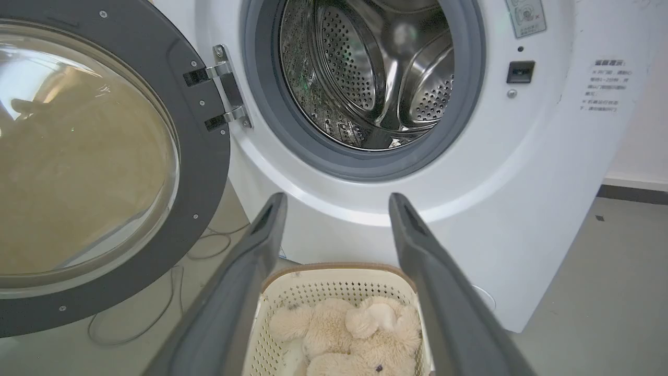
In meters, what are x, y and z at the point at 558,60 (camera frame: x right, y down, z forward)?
(0.211, -0.117, 0.229)

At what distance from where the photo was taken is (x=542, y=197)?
296 mm

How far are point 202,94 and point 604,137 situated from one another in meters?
0.502

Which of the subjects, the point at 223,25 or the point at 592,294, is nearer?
the point at 223,25

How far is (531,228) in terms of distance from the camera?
1.069ft

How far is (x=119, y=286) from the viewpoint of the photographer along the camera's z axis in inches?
14.69

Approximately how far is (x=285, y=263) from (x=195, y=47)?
0.548 meters

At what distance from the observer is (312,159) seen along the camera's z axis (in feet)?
1.492

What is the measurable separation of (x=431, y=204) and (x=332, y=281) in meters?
0.252

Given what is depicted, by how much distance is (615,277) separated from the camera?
53.1 centimetres

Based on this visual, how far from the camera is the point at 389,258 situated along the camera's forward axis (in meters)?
0.487

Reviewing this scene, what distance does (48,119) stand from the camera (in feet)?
0.930

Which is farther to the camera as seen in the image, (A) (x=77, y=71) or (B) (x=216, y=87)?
(B) (x=216, y=87)

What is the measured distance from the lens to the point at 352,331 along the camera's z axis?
41.1cm

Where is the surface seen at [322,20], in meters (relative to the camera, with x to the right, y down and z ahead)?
(-0.025, -0.407, 0.622)

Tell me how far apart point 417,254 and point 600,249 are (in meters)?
0.817

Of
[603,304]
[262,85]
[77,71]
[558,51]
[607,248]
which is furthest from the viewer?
[607,248]

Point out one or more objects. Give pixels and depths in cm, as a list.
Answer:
- drum [376, 67]: 66.5 cm
- hinge [227, 89]: 43.0 cm
- washer [521, 182]: 29.8 cm
- door [203, 157]: 42.0 cm
- basket [334, 272]: 50.6 cm
